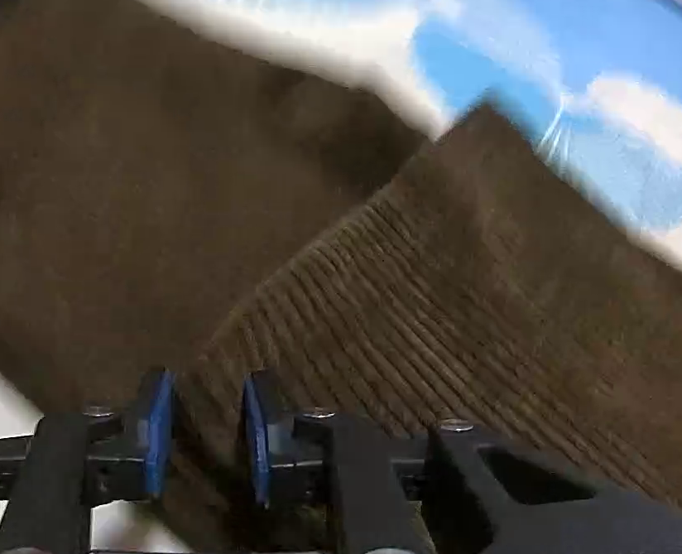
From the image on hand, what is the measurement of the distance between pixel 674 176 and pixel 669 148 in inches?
1.76

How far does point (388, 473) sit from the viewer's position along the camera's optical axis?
3.32 inches

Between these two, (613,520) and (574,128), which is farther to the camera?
(574,128)

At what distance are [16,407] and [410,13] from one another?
428mm

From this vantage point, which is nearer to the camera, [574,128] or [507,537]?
[507,537]

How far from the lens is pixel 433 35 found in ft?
1.543

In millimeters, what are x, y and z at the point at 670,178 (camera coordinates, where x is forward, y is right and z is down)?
(469, 284, -76)

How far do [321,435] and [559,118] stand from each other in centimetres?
42.5

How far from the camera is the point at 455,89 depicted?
427 mm

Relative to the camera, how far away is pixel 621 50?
24.09 inches

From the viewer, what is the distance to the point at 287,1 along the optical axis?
1.413 feet

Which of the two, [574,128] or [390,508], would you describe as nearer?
[390,508]

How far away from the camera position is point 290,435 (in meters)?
0.104

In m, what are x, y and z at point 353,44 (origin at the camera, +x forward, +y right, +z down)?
(0.420, 0.013, -0.164)

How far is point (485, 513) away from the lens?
0.074 meters

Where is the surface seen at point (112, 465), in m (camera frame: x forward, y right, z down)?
(0.088, -0.034, 0.030)

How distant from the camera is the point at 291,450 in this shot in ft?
0.326

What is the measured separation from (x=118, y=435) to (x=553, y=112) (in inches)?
17.53

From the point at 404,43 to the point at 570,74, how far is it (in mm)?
178

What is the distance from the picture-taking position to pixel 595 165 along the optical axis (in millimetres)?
433
